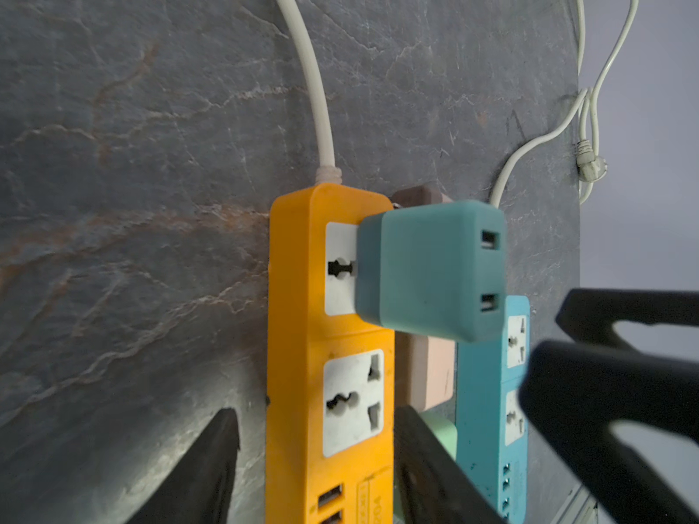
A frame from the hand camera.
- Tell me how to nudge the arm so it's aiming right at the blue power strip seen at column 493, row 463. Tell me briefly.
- 12.5 centimetres right and 11.9 centimetres down should do it.
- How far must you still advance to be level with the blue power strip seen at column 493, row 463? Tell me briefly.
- I'd say 5.7 centimetres.
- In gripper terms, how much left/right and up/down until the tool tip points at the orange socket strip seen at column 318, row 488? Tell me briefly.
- 0.3 centimetres right and 3.2 centimetres down.
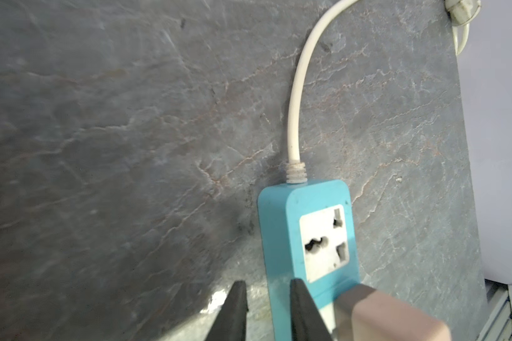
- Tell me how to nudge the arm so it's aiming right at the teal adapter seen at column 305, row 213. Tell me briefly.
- 2.3 centimetres right and 1.9 centimetres up should do it.
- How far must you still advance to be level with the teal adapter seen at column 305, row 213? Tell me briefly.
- I'd say 3.0 centimetres.
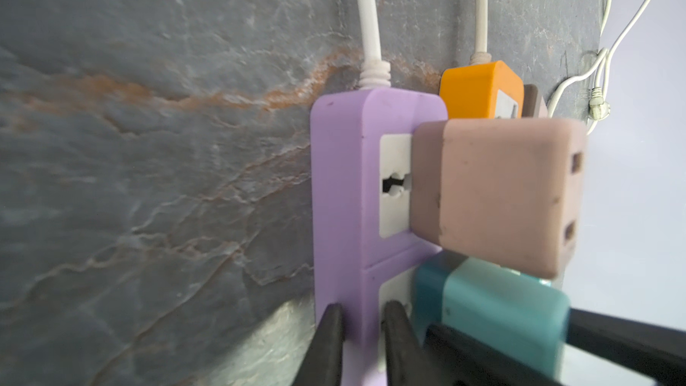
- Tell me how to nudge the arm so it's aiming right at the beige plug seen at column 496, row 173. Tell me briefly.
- 3.9 centimetres right and 5.6 centimetres up should do it.
